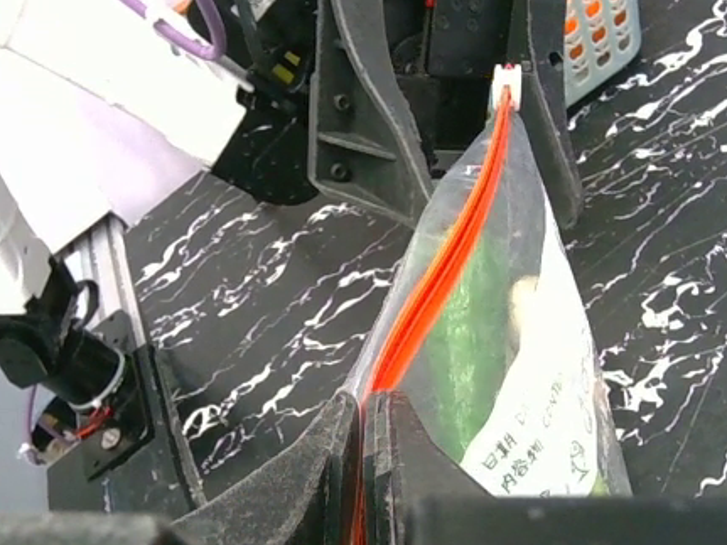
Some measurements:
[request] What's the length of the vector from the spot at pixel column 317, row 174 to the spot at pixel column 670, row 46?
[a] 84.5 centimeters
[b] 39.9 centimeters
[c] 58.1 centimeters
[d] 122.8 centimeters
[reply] [b] 39.9 centimeters
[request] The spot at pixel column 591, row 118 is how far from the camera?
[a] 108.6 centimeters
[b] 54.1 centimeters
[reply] [b] 54.1 centimeters
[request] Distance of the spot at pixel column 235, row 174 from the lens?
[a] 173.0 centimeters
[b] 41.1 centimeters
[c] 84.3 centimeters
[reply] [b] 41.1 centimeters
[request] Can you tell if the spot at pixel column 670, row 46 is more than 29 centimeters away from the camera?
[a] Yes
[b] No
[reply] [a] Yes
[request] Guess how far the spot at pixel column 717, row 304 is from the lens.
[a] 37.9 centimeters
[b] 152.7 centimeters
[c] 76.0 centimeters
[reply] [a] 37.9 centimeters
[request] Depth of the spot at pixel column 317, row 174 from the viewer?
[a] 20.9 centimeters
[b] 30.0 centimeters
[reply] [b] 30.0 centimeters
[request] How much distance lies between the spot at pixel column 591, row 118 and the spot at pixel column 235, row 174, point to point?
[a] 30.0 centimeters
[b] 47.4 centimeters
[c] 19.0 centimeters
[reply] [a] 30.0 centimeters
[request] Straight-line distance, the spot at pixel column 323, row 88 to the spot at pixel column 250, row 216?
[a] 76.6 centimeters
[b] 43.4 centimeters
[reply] [b] 43.4 centimeters
